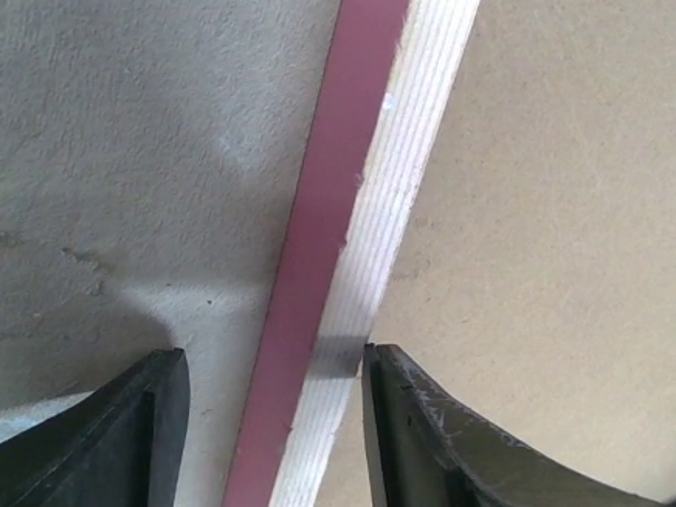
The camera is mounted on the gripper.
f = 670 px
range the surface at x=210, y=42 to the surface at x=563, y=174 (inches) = 4.3
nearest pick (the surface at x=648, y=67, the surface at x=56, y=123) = surface at x=56, y=123
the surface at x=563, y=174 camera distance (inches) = 7.2
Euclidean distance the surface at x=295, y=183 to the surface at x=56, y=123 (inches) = 2.0
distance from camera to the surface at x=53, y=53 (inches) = 4.1
